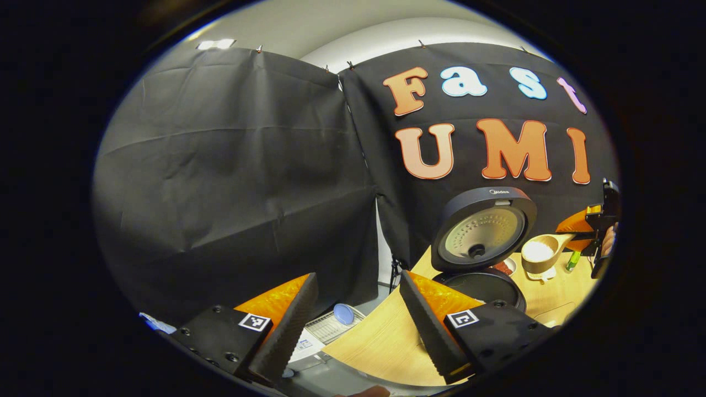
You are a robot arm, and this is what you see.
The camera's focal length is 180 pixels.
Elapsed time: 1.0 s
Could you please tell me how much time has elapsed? 1.0 s
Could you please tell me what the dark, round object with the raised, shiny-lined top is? An open rice cooker
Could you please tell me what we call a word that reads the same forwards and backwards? A palindrome
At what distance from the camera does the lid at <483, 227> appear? About 282 millimetres
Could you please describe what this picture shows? A fisheye view past two black-and-orange gripper fingers shows a wooden table with an open cooker and a pale cup-like container, in front of black curtains with colourful letters on them.
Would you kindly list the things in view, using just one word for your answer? Cooker
